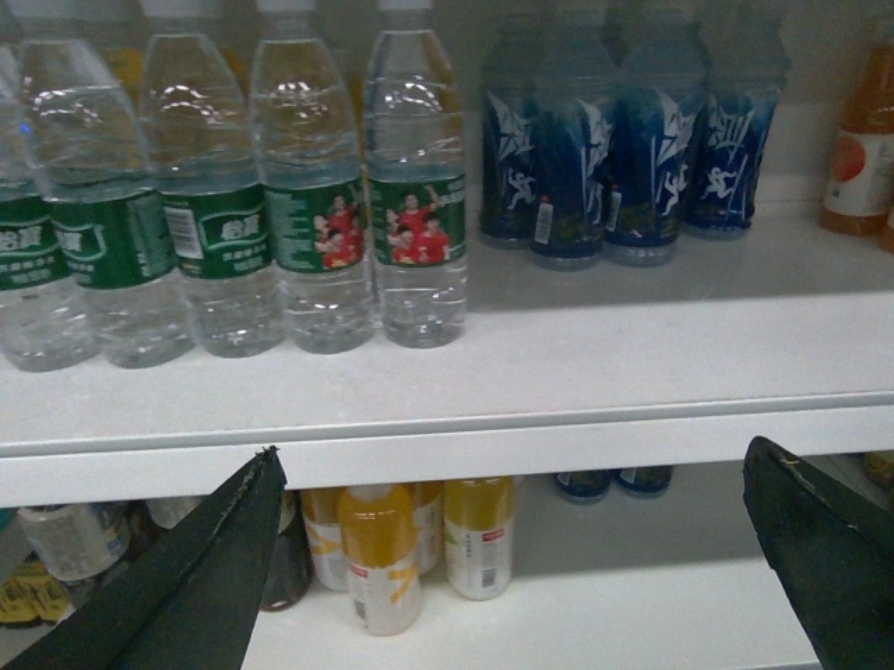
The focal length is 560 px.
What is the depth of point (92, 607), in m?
0.07
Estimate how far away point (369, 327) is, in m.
0.40
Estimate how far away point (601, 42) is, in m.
0.44
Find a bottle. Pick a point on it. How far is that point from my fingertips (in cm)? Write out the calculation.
Where the fingertips would meet: at (509, 478), depth ≈ 10.0 cm
Bottle: at (411, 98), depth ≈ 31.6 cm
Forward = object depth - fingertip depth = 31.6 - 10.0 = 21.6 cm
Right of the fingertips ≈ -3.7 cm
Down from the fingertips ≈ -16.7 cm
Distance = √(forward² + right² + down²) = √(21.6² + (-3.7)² + (-16.7)²) = 27.6 cm
